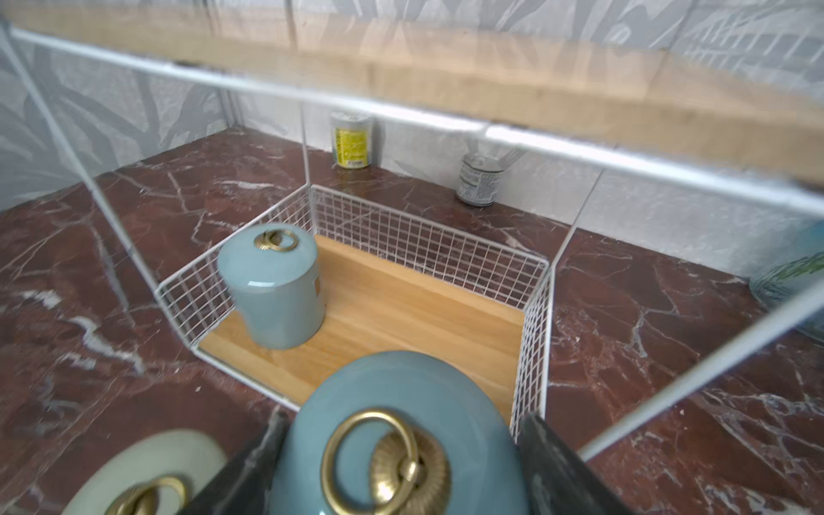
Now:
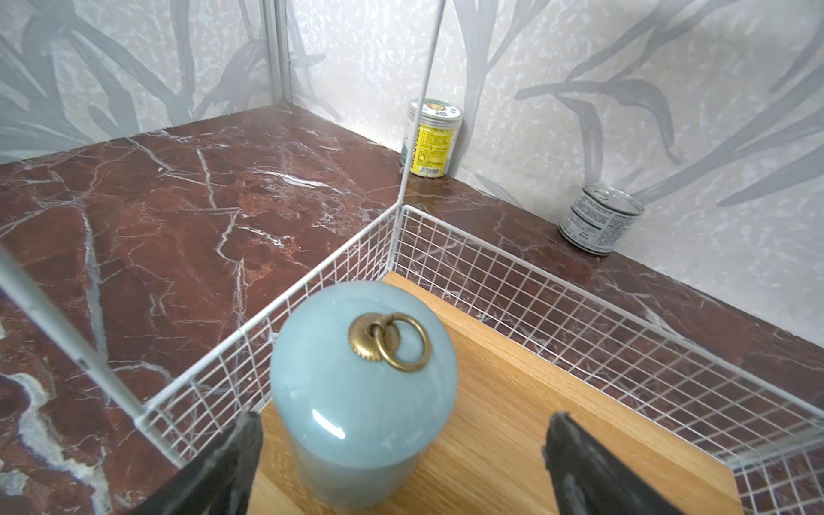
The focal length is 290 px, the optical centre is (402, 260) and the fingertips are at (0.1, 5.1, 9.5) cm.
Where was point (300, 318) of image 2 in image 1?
[230, 242]
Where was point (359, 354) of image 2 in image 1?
[260, 248]
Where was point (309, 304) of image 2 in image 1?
[235, 237]
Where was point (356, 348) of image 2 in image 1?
[258, 246]
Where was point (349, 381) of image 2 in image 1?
[255, 259]
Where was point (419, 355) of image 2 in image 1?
[292, 243]
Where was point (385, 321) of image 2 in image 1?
[271, 232]
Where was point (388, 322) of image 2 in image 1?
[273, 233]
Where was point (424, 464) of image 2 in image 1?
[325, 327]
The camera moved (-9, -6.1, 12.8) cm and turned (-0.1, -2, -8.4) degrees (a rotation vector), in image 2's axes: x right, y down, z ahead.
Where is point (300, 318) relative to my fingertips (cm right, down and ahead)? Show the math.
Match in image 1: (230, 242)
Lens distortion: small
Corrected for the turn = (230, 242) rotated by (0.1, 2, 8.4) degrees = (248, 218)
Shift in y = 218 - 318 = -100 px
Pixels from centre = 218 - 260 = -42 px
Depth = (focal length * move down - pixels from centre * move ahead) / shift = (290 * (-6.1) - (-42) * 12.8) / (-100) = (-1769 - (-537.6)) / (-100) = -1231.4 / (-100) = 12.3 cm
Right of the camera: about -4.3 cm
Down from the camera: about 2.3 cm
Offset = (right, down, depth) - fingertips = (-4.3, 2.3, 12.3) - (0.1, 5.1, 9.5) = (-4.4, -2.8, 2.8) cm
Between the fingers? no
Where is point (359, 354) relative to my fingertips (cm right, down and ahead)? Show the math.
Match in image 1: (260, 248)
Lens distortion: small
Corrected for the turn = (260, 248) rotated by (0.1, 2, 8.4) degrees = (276, 228)
Shift in y = 228 - 354 = -126 px
Pixels from centre = 228 - 260 = -32 px
Depth = (focal length * move down - pixels from centre * move ahead) / shift = (290 * (-6.1) - (-32) * 12.8) / (-126) = (-1769 - (-409.6)) / (-126) = -1359.4 / (-126) = 10.8 cm
Right of the camera: about -1.6 cm
Down from the camera: about 3.3 cm
Offset = (right, down, depth) - fingertips = (-1.6, 3.3, 10.8) - (0.1, 5.1, 9.5) = (-1.7, -1.8, 1.3) cm
Between the fingers? no
